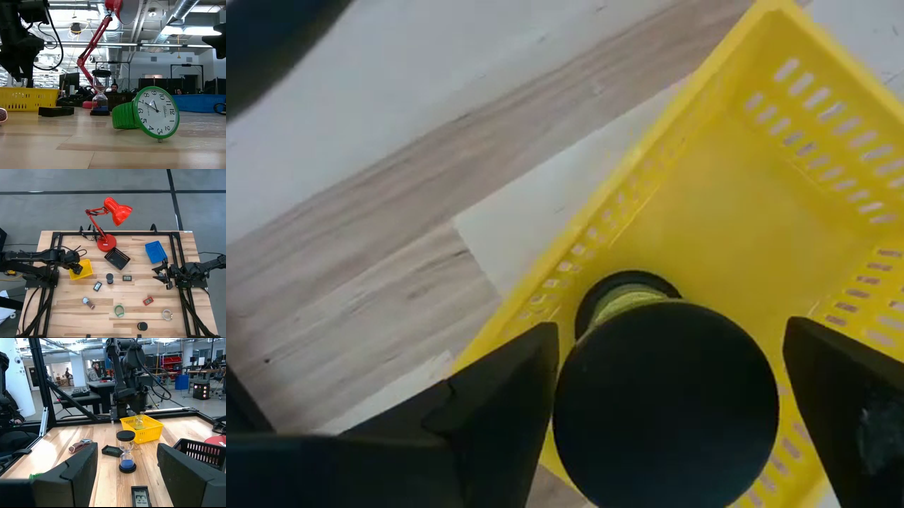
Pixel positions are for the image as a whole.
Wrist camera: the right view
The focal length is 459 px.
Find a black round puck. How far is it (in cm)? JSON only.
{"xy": [665, 402], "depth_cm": 9.1}
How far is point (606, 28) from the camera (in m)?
0.187
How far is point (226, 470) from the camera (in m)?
0.035
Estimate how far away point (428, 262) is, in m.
0.186
